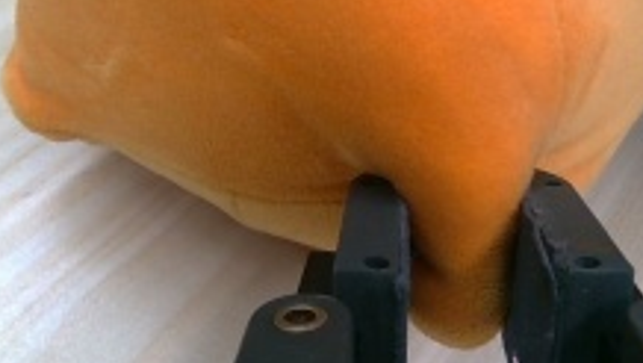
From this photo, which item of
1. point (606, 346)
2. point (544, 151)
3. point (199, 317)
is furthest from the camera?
point (199, 317)

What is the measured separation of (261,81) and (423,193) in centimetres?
2.9

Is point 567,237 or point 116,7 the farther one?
point 116,7

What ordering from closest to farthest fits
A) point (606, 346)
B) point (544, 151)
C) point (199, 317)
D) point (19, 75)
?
point (606, 346)
point (544, 151)
point (19, 75)
point (199, 317)

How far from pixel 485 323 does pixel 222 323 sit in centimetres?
6.7

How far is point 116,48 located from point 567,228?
0.268 ft

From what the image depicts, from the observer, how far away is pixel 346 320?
0.07 metres

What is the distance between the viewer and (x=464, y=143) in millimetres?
81

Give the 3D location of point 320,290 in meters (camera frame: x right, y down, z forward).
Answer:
(0.000, 0.015, 0.086)

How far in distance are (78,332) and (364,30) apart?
0.09m

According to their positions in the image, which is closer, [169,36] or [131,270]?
[169,36]

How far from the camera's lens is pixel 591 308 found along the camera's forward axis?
7.1cm

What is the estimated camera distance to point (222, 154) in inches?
4.38

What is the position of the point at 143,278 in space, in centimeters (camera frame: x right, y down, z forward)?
(-3.8, 2.1, 14.5)

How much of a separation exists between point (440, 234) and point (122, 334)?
0.259 ft

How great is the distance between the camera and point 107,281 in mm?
144

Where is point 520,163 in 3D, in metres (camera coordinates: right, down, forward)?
(0.027, -0.002, 0.085)

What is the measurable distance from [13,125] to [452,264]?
0.392ft

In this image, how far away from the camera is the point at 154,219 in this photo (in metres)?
0.15

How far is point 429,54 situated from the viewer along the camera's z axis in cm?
8.0

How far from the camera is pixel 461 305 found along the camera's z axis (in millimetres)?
94

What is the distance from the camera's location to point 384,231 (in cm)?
8.2

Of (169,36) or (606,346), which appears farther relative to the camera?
(169,36)
